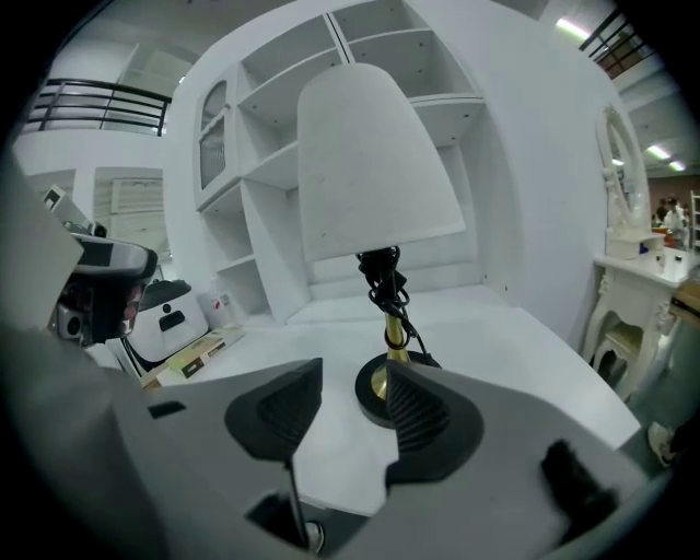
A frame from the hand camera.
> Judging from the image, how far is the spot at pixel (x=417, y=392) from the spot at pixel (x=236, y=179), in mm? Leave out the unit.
654
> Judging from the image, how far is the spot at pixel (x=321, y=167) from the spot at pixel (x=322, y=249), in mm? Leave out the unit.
61
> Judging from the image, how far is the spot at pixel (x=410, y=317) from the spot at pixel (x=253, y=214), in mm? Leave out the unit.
568
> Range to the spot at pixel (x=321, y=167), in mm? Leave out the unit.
104
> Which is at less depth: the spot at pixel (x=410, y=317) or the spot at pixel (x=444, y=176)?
spot at pixel (x=444, y=176)
